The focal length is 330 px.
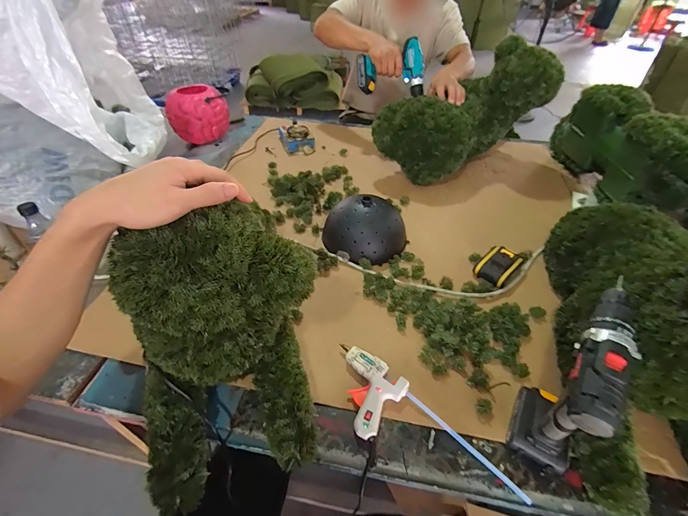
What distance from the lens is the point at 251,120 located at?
1460 millimetres

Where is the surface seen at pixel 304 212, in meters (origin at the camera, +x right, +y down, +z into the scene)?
(-0.106, -0.124, 0.896)

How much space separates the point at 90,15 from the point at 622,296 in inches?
53.63

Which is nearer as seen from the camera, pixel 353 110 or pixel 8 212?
pixel 8 212

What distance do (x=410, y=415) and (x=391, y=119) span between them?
78.3cm

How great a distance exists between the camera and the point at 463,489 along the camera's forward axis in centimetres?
46.0

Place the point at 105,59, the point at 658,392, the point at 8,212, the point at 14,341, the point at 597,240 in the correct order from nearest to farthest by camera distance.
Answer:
1. the point at 14,341
2. the point at 658,392
3. the point at 597,240
4. the point at 8,212
5. the point at 105,59

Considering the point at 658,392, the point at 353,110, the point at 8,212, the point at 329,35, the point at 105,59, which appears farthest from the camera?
the point at 353,110

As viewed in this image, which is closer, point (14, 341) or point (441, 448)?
point (14, 341)

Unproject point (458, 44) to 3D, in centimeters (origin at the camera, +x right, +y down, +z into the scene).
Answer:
(44.2, -82.3, 127.4)

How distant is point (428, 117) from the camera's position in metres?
0.92

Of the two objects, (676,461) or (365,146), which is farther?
(365,146)

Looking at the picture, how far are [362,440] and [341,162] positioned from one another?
35.34 inches

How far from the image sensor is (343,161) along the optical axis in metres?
1.16

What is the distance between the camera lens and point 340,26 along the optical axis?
3.839 feet

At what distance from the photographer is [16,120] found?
74.6cm

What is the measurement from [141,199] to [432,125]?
0.82m

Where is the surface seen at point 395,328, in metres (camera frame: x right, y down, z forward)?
(0.101, 0.138, 0.650)

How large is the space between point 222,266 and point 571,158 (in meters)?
1.22

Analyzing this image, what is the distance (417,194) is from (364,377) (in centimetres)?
62.8

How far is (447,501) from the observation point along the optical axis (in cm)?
106.5

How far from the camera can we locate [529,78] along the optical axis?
91.5 cm

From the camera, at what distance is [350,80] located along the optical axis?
4.832ft
